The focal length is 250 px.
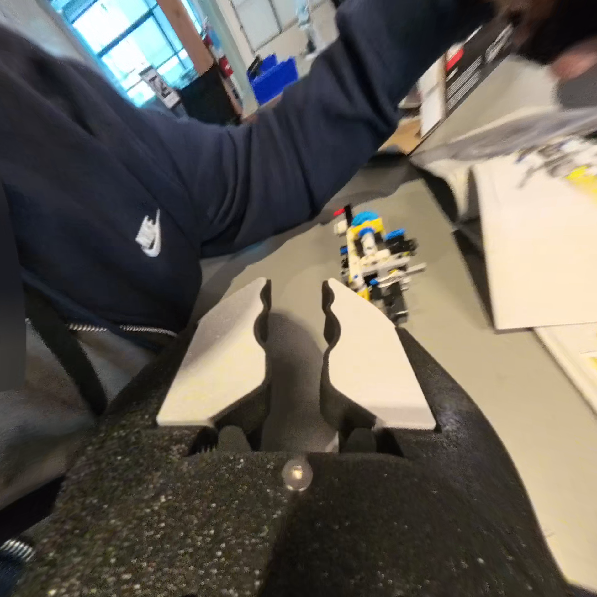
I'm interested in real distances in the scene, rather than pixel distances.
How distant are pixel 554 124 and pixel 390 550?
0.329 meters

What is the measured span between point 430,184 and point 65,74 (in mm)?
347

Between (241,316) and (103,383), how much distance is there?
18.8cm

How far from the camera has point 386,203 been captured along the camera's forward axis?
1.011ft

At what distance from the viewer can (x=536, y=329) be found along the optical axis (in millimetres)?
161

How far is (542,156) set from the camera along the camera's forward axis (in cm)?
16.3

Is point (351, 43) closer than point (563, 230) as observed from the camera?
No

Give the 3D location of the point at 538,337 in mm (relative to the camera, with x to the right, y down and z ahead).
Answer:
(153, 25, 161)

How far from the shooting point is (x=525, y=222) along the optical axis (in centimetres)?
16.0

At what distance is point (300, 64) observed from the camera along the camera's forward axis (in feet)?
5.974

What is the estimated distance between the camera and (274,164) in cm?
29.0

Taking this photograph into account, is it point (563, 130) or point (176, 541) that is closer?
point (176, 541)

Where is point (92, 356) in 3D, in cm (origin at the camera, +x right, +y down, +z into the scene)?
(-17.0, 4.7, 20.7)

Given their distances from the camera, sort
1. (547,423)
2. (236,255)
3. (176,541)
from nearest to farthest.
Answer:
(176,541)
(547,423)
(236,255)

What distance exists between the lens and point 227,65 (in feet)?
7.537

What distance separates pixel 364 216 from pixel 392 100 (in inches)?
4.85

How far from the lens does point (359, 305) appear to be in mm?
107

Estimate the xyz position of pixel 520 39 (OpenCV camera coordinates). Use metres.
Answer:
(0.141, -0.166, 0.161)

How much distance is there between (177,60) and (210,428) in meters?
6.515

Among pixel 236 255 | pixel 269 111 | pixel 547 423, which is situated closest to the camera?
pixel 547 423

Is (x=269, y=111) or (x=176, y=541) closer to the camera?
(x=176, y=541)

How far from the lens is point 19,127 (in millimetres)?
167

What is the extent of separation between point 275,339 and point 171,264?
14.2 centimetres
